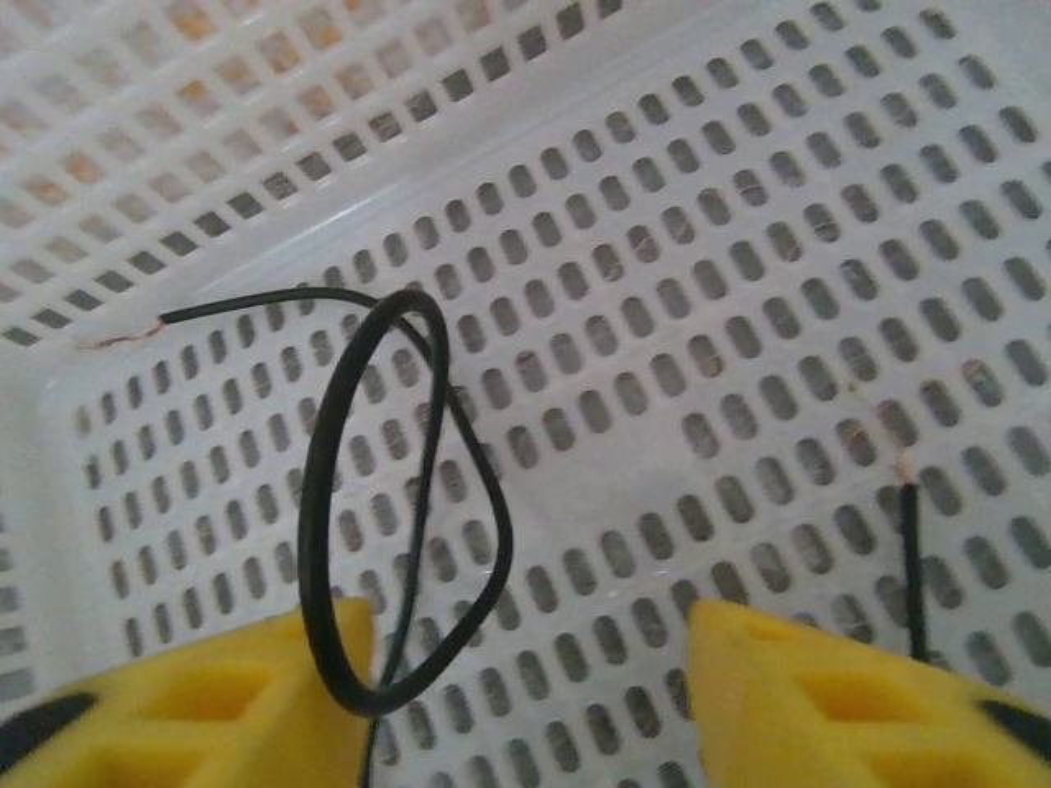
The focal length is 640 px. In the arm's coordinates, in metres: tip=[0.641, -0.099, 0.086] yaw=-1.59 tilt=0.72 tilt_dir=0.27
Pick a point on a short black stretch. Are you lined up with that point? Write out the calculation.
Short black stretch: pixel (913, 567)
Spot straight below the gripper: (590, 599)
Gap right in the image ≈ 0.066 m
Gap up in the image ≈ 0.007 m
Image right, in the arm's axes = (cos(yaw), sin(yaw)) = (cos(-1.59), sin(-1.59)) = (-0.019, -1.000)
Image up, in the arm's axes = (-sin(yaw), cos(yaw)) = (1.000, -0.019)
Move = gap right * image right + gap up * image up = 0.066 * (-0.019, -1.000) + 0.007 * (1.000, -0.019) = (0.006, -0.066) m
Target = tip + move = (0.641, -0.099) + (0.006, -0.066) = (0.647, -0.165) m
Distance to move = sqrt(0.006^2 + (-0.066)^2) = 0.066 m
Lined up (within 0.02 m)? 0.066 >= 0.02, so no
